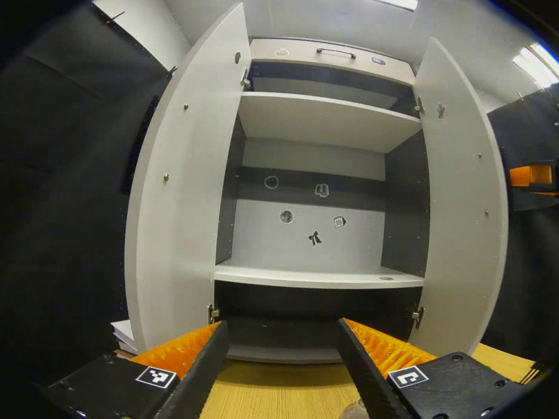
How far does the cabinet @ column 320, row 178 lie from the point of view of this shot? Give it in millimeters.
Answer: approximately 663 millimeters
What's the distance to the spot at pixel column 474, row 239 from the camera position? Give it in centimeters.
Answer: approximately 27.0 centimeters
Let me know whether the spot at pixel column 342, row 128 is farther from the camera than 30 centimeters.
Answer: yes
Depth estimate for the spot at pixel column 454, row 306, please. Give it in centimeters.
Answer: approximately 27.6 centimeters
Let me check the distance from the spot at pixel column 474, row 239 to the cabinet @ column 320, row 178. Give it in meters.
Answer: approximately 0.470 meters
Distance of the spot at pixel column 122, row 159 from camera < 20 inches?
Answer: no
